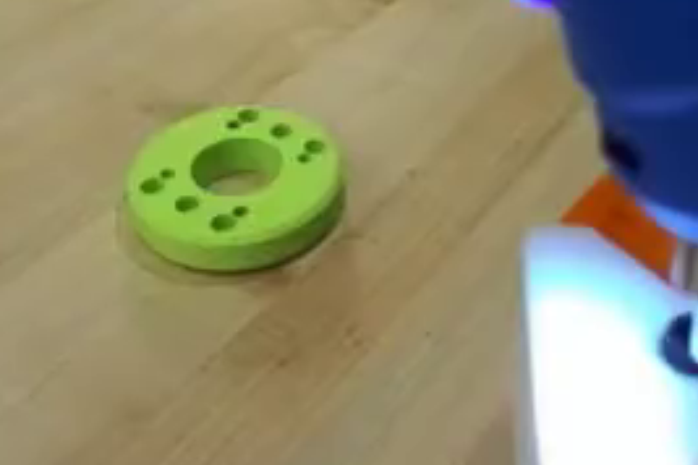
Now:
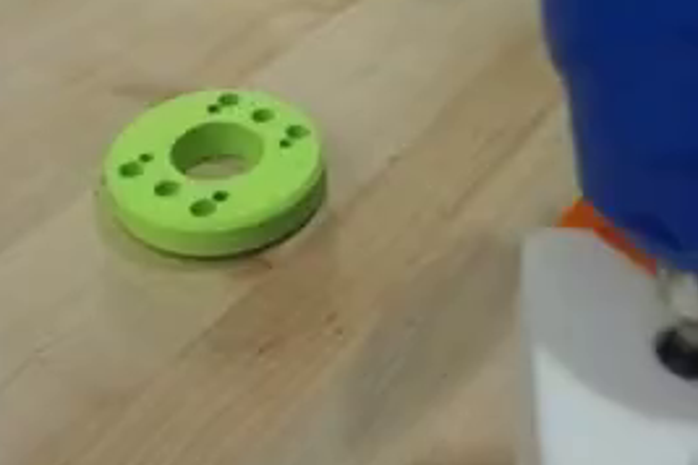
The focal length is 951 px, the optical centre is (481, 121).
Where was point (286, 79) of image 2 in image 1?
[304, 95]
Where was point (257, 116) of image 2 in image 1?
[276, 131]
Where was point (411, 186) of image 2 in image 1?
[429, 199]
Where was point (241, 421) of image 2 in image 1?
[262, 434]
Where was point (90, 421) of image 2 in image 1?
[113, 434]
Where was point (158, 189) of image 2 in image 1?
[178, 205]
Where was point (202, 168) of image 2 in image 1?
[222, 184]
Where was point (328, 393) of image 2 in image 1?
[347, 405]
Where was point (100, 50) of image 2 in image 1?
[122, 69]
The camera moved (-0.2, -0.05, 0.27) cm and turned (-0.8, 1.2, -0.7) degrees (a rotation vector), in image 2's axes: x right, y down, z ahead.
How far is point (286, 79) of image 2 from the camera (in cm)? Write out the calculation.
Match in image 1: (304, 95)
Lens distortion: small
Without the rotation = (304, 95) rotated by (0.8, -1.2, 0.7) degrees = (284, 79)
Parallax in x = 284 - 286 = -2 px, too small to triangulate
Depth by eye: about 47.6 cm
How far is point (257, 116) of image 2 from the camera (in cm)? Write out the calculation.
Match in image 1: (276, 131)
Lens distortion: small
Without the rotation = (276, 131) rotated by (0.8, -1.2, 0.7) degrees = (255, 115)
Parallax in x = 255 - 257 = -2 px, too small to triangulate
Depth by eye: about 42.6 cm
